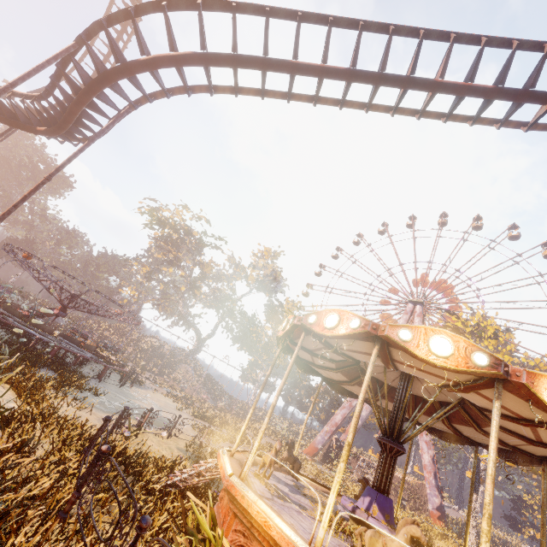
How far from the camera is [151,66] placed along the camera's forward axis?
808cm

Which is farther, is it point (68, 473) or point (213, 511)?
point (68, 473)

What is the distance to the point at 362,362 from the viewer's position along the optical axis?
28.0ft

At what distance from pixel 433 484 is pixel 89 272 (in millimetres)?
79762

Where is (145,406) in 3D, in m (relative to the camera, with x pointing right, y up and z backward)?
(-7.25, -7.54, -15.52)

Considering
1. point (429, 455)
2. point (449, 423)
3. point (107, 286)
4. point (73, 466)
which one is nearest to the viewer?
point (73, 466)

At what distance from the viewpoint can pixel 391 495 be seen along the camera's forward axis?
32.0 metres

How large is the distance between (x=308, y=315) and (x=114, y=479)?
19.7 ft

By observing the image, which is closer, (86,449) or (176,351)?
(86,449)

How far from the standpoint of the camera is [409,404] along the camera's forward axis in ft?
29.9

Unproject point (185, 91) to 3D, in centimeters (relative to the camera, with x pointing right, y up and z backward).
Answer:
(-305, 627, -945)

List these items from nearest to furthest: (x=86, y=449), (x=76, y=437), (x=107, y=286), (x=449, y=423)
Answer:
(x=86, y=449) < (x=76, y=437) < (x=449, y=423) < (x=107, y=286)

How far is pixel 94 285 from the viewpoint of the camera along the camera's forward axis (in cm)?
6775

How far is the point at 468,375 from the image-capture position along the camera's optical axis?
4.90m

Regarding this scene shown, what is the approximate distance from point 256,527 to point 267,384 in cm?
7328

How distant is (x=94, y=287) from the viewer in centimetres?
6838

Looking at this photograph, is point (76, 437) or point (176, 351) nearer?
point (76, 437)

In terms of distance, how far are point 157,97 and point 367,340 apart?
1053 centimetres

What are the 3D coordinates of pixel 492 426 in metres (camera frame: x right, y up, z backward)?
(3.36, -2.35, -4.20)

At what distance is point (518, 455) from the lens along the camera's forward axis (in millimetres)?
7848

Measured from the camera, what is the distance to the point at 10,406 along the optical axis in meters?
7.37

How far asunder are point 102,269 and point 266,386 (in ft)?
176

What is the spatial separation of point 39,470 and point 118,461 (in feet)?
7.65
